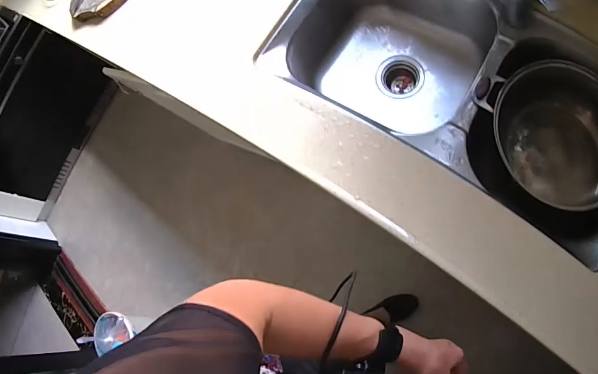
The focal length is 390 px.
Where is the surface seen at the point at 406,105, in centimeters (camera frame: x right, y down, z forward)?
(23.6, -17.9, 81.5)

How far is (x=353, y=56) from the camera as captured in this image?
0.878 m

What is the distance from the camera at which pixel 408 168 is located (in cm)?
58.9

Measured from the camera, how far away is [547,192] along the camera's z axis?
0.589 metres

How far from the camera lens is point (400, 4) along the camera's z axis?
0.796 meters

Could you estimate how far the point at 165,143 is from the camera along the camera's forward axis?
67.03 inches

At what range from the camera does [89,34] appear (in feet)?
3.336

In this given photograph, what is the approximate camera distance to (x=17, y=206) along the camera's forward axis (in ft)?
6.028

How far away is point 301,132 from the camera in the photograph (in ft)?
2.145

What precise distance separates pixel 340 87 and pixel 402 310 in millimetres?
783

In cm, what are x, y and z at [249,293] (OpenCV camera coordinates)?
(-4.6, 10.0, 35.3)

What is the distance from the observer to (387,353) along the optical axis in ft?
1.366

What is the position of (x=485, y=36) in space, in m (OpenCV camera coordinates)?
(0.395, -0.317, 0.701)
